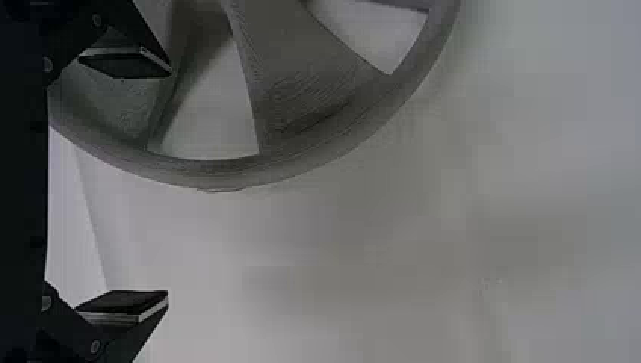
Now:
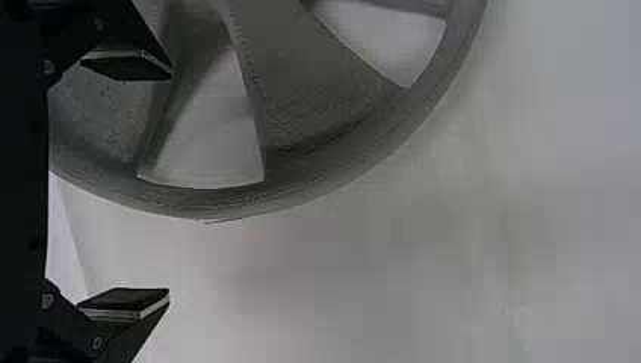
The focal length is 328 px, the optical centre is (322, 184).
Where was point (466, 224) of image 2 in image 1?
[444, 202]
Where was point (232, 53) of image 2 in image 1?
[232, 41]
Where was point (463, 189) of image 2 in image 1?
[442, 170]
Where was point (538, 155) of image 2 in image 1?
[514, 139]
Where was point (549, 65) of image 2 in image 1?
[526, 57]
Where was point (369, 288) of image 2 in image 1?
[353, 259]
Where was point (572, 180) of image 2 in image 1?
[544, 164]
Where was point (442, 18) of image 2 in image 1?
[426, 12]
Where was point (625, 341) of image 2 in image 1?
[589, 314]
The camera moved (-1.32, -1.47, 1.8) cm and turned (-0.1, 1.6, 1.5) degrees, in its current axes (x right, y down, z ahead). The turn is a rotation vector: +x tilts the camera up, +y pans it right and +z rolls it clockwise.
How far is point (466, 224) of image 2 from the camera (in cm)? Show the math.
Same point in image 1: (444, 202)
Lens distortion: small
Corrected for the turn = (444, 202) rotated by (0.1, -1.6, -1.5) degrees = (434, 198)
Disparity in x = 434 − 466 = -32 px
Pixels from centre = 434 − 322 = 112 px
Depth = (focal length × move right − pixels from centre × move ahead) / disparity = (328 × (-1.32) − 112 × 1.8) / (-32) = (-432.96 − 201.6) / (-32) = -634.56 / (-32) = 19.8 cm
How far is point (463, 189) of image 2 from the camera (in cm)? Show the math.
Same point in image 1: (442, 170)
Lens distortion: small
Corrected for the turn = (442, 170) rotated by (0.1, -1.6, -1.5) degrees = (431, 167)
Disparity in x = 431 − 463 = -32 px
Pixels from centre = 431 − 322 = 109 px
Depth = (focal length × move right − pixels from centre × move ahead) / disparity = (328 × (-1.32) − 109 × 1.8) / (-32) = (-432.96 − 196.2) / (-32) = -629.16 / (-32) = 19.7 cm
